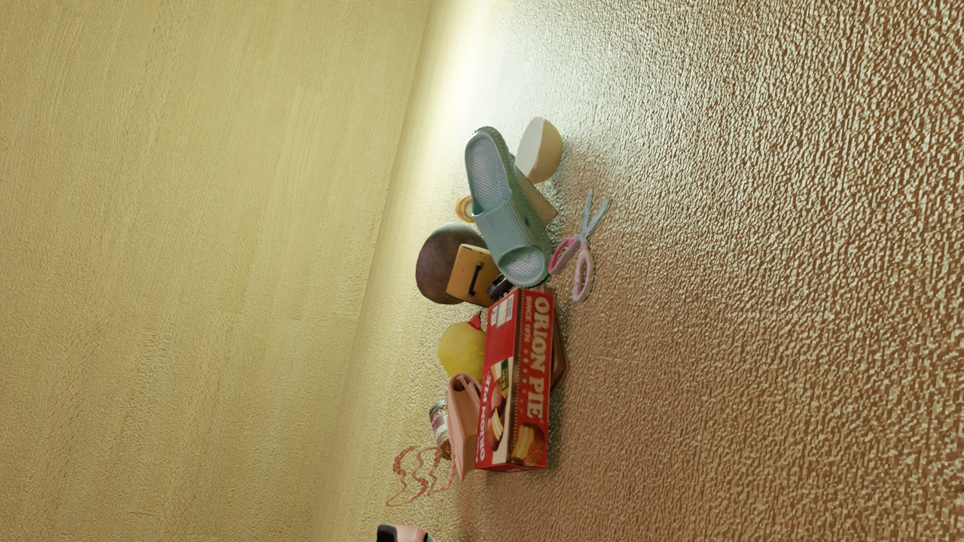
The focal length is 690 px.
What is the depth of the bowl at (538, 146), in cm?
113.4
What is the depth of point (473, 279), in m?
1.18
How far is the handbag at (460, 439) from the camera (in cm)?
104.7
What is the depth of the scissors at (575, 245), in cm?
94.7
